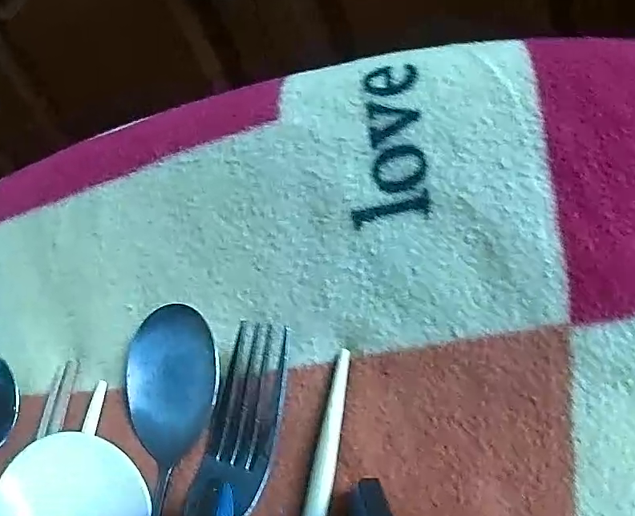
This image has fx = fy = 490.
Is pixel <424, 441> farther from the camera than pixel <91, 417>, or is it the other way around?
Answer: pixel <91, 417>
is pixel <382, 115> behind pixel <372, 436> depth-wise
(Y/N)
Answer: Y
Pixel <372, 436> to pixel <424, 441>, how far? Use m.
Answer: 0.015 meters
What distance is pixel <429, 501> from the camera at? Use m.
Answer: 0.111 meters
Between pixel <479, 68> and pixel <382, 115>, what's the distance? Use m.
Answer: 0.037 meters
